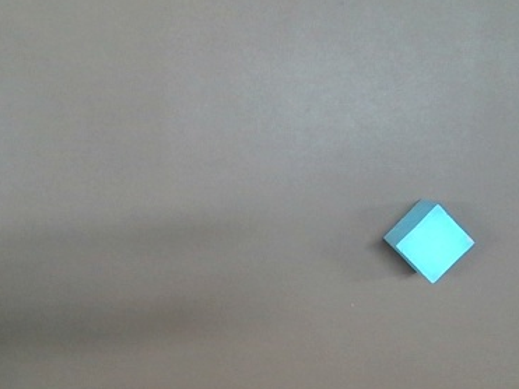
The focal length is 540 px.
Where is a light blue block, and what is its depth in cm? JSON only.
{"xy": [430, 238], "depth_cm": 55.5}
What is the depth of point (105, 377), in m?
0.641
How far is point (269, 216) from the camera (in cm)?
60.8
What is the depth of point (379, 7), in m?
0.568
